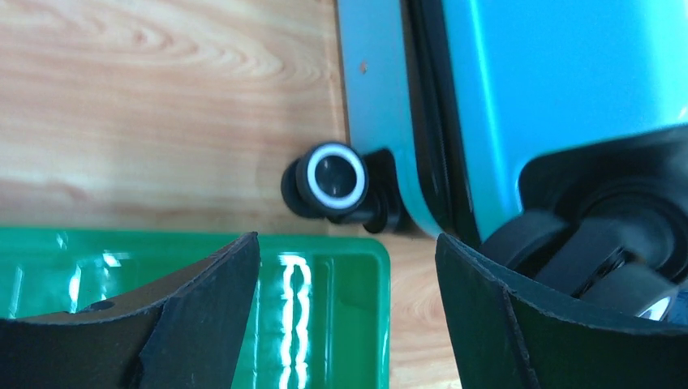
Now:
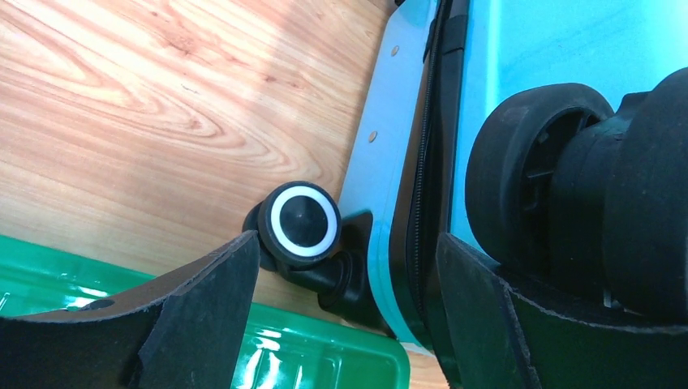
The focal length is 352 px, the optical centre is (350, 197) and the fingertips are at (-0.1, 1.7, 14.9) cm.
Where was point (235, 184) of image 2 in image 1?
[204, 94]
